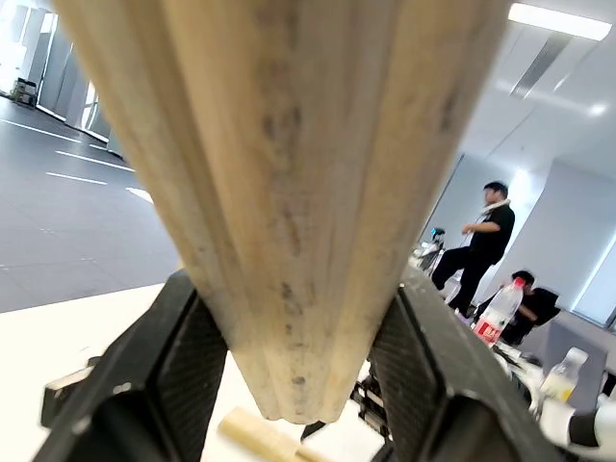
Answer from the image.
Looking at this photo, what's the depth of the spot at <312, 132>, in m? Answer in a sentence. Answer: The depth is 0.036 meters.
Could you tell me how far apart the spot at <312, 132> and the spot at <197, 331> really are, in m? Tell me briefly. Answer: Roughly 0.051 meters.
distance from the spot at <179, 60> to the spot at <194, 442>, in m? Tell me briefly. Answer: Just about 0.074 meters.
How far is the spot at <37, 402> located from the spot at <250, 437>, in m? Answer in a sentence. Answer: They're about 0.235 meters apart.
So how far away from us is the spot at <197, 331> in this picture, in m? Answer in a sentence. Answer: It's about 0.065 meters away.
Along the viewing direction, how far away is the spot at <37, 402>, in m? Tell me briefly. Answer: 0.308 meters or so.
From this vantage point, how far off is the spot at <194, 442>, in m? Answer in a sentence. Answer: I'd estimate 0.066 meters.
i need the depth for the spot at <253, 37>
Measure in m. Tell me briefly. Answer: 0.030 meters from the camera.
